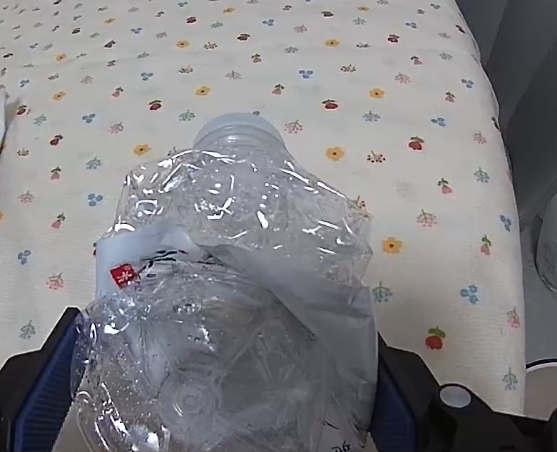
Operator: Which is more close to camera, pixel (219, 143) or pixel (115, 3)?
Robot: Pixel (219, 143)
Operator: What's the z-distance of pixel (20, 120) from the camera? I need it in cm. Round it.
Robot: 22 centimetres
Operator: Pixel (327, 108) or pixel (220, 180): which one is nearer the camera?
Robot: Pixel (220, 180)
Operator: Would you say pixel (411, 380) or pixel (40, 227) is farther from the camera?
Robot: Pixel (40, 227)
